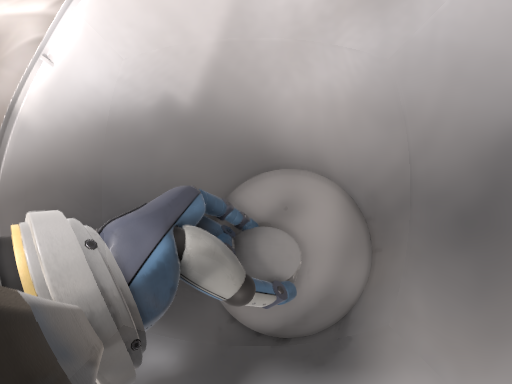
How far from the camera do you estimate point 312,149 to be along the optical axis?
0.479 feet

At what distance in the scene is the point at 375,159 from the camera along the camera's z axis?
0.298 feet

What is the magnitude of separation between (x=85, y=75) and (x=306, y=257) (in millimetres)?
217

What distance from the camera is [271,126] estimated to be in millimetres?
138

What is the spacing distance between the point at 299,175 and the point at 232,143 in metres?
0.074

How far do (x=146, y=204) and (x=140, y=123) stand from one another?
0.212 feet

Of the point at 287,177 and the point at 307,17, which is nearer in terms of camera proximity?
the point at 307,17

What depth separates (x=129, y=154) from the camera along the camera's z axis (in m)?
0.122

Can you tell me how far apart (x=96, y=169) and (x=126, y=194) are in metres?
0.033

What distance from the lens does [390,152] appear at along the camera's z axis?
0.074 m

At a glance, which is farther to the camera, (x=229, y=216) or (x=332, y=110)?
(x=229, y=216)

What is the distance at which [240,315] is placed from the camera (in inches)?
6.99

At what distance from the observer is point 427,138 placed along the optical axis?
0.046 metres

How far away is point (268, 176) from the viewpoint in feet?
0.672

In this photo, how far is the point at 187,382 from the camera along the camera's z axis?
0.270 ft

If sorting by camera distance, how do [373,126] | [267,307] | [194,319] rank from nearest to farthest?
[373,126], [267,307], [194,319]

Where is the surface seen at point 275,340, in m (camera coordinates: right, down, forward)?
(0.019, 0.142, 0.151)

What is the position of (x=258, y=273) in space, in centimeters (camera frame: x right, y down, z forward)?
(0.2, 5.7, 13.0)

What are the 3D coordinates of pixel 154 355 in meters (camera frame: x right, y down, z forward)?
(-0.073, 0.117, 0.093)

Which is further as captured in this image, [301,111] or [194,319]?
[194,319]

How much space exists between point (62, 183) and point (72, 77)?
0.230 feet

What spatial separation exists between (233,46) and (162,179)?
11.8cm

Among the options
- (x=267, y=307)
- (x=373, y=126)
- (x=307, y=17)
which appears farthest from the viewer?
(x=267, y=307)
